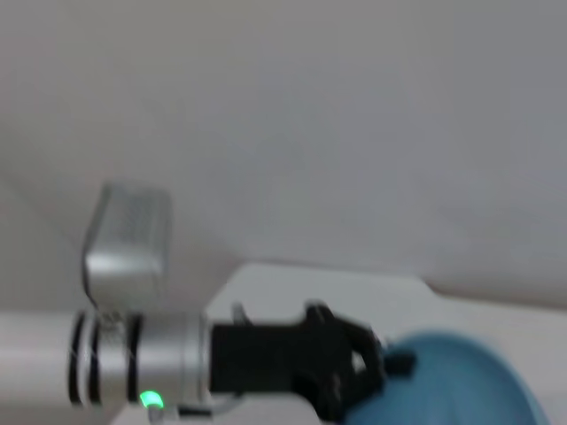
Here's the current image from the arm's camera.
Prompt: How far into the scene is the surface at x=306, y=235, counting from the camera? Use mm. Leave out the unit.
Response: 726

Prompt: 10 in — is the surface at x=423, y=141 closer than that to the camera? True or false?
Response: false

